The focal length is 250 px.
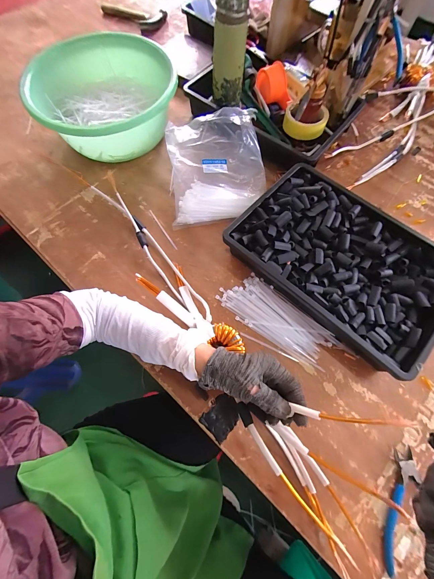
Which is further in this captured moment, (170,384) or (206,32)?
(206,32)

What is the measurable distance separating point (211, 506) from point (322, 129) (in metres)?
0.846

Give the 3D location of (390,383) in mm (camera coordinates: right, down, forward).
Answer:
(288, 155, 408)

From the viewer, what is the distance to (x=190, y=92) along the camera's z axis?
1.885 ft

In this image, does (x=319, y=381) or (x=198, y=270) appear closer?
(x=319, y=381)

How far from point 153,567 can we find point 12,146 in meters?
0.892

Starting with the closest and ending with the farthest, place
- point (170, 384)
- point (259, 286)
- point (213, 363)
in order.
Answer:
point (213, 363)
point (170, 384)
point (259, 286)

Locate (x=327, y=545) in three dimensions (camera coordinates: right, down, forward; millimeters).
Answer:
(148, 344, 331)

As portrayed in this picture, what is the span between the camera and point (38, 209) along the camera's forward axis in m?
0.533

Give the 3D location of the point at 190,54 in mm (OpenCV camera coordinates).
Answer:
(-71, -638, 669)

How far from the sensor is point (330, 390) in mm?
407

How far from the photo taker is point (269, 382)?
1.020 ft

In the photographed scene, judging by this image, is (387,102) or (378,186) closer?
(378,186)

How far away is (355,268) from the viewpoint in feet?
1.446

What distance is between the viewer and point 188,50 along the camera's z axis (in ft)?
2.190

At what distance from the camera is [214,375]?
315mm

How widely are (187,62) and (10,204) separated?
1.964 feet

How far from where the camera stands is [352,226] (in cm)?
47.3

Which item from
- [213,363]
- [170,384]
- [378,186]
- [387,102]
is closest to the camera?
[213,363]

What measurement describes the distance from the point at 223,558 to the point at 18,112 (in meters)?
1.110

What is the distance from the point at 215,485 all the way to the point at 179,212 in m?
0.595

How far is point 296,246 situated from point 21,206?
589 millimetres

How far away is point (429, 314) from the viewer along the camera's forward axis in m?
0.408
